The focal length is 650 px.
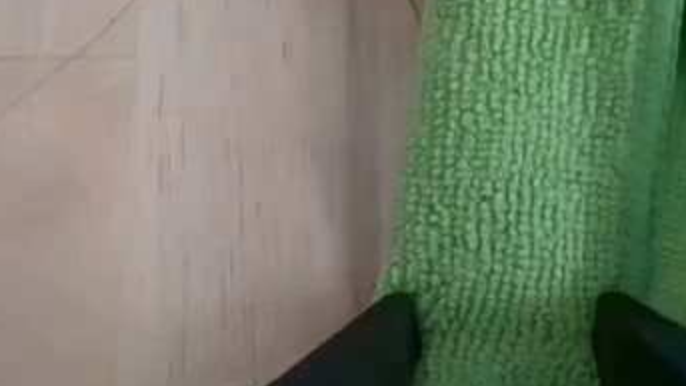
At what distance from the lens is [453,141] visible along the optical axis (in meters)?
0.102

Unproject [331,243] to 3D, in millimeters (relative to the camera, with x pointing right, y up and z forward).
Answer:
(-1, -8, 103)

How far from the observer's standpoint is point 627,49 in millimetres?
103

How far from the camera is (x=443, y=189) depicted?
10.1cm

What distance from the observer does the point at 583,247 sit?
0.098 meters

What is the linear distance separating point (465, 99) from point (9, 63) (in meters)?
0.073

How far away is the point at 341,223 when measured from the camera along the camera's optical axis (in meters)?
0.103

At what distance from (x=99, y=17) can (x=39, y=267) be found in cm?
4.1

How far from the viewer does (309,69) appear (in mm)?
109

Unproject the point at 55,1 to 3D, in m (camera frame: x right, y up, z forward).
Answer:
(-0.046, 0.031, 0.114)

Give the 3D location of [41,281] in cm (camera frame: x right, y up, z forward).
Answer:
(-4.5, -1.3, 10.6)

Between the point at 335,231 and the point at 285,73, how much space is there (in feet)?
0.089

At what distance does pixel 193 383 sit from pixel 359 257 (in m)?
0.031

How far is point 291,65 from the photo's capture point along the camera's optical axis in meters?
0.109

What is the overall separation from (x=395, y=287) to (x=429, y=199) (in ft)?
0.048

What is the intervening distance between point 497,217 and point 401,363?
0.091 feet

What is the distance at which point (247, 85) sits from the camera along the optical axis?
4.29 inches

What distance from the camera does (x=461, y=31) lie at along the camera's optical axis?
105 millimetres
